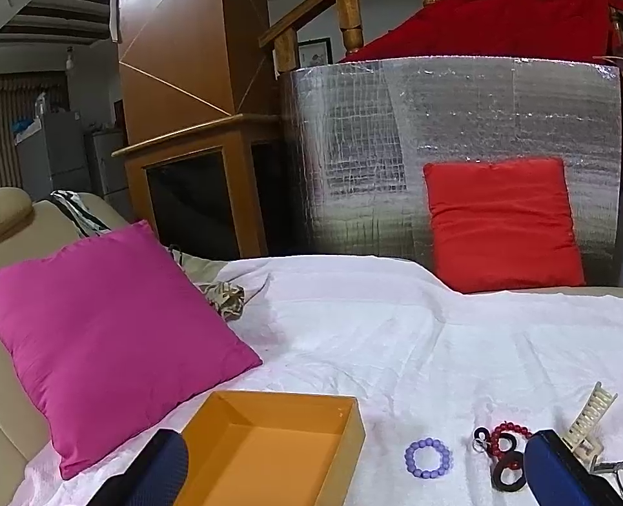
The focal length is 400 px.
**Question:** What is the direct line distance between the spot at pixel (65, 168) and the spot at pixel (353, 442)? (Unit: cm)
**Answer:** As the crow flies, the spot at pixel (65, 168) to the spot at pixel (353, 442) is 445.4 cm.

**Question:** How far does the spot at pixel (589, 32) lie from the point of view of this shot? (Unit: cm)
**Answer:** In this image, the depth of the spot at pixel (589, 32) is roughly 81.2 cm.

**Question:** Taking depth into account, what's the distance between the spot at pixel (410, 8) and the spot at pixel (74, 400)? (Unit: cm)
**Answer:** Measured in 3D, the distance from the spot at pixel (410, 8) to the spot at pixel (74, 400) is 457.1 cm.

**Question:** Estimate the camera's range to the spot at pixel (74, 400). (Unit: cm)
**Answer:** In camera coordinates, the spot at pixel (74, 400) has a depth of 45.4 cm.

